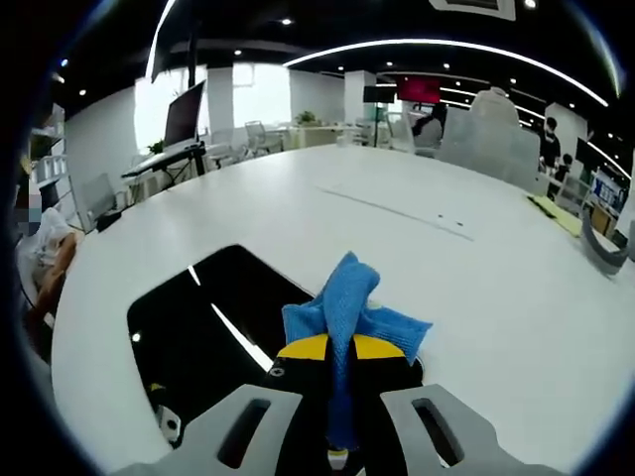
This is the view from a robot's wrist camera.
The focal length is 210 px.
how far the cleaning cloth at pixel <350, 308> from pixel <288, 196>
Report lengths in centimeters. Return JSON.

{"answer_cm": 28}

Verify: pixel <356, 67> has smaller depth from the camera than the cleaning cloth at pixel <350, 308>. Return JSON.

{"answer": false}

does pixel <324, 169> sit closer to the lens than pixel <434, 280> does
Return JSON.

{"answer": false}

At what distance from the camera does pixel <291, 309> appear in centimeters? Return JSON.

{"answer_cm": 13}

